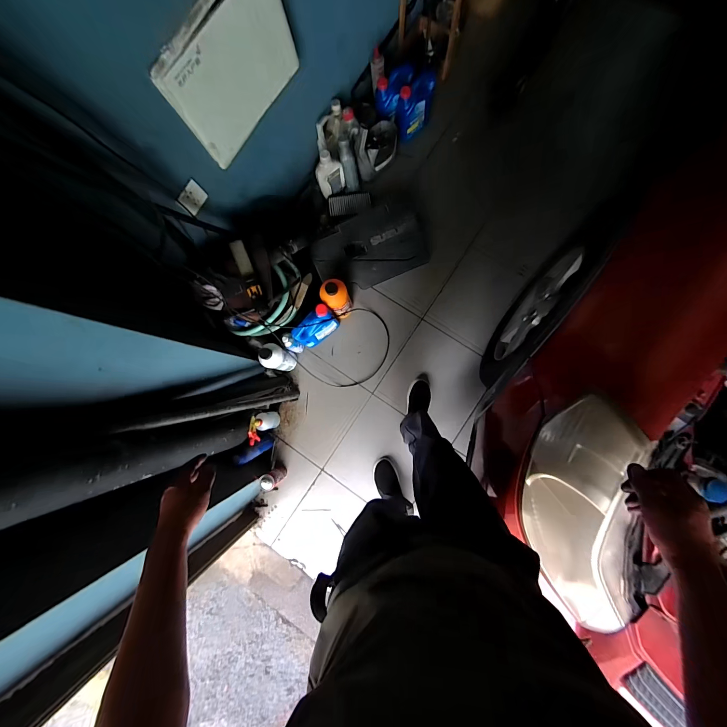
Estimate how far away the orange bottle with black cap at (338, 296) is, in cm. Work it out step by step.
Endpoints: (323, 282), (351, 311)
Actual size: about 16.8 cm
Apparent size = sqrt((351 - 323)^2 + (311 - 282)^2) = 40 px
Focal length: about 310 px
Depth = focal length * actual size / apparent size = 310 * 16.8 / 40 = 130.2 cm
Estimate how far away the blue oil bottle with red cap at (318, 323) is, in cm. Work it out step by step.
Endpoints: (330, 310), (297, 344)
Actual size: about 20.4 cm
Apparent size = sqrt((330 - 297)^2 + (344 - 310)^2) = 47 px
Depth = focal length * actual size / apparent size = 310 * 20.4 / 47 = 134.6 cm
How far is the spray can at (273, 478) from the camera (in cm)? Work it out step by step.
Endpoints: (260, 488), (286, 470)
Actual size: about 13.6 cm
Apparent size = sqrt((286 - 260)^2 + (488 - 470)^2) = 32 px
Depth = focal length * actual size / apparent size = 310 * 13.6 / 32 = 131.8 cm
